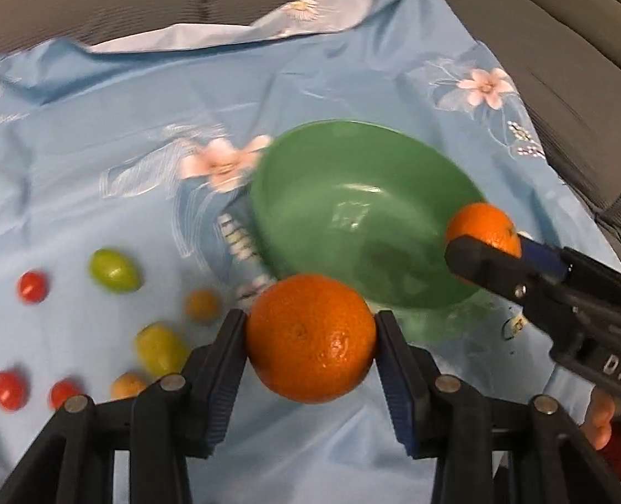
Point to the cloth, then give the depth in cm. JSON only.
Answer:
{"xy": [38, 182], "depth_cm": 26.6}

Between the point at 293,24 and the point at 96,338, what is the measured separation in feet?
1.87

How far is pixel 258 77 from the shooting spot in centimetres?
46.3

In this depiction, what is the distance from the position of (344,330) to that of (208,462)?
15.3cm

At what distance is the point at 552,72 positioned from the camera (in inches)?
20.75

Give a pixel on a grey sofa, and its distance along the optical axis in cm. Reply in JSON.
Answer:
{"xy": [562, 55], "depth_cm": 52.1}

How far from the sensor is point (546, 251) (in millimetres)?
148

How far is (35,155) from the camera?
29.4 cm

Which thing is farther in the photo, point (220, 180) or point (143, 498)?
point (220, 180)

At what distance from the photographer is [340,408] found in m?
0.20

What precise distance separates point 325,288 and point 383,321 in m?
0.02

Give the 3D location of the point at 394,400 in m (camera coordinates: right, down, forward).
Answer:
(0.023, 0.041, 0.085)

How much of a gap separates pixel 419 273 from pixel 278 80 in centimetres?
31.7

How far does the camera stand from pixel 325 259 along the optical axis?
296 millimetres

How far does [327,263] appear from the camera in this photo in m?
0.29

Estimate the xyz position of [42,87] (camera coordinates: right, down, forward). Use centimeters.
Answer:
(-39.6, -23.3, 33.3)

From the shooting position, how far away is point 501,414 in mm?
68

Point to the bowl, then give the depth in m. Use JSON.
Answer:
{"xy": [314, 182], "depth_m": 0.325}

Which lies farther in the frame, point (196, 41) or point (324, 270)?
point (196, 41)

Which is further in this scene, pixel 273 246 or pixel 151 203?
pixel 151 203
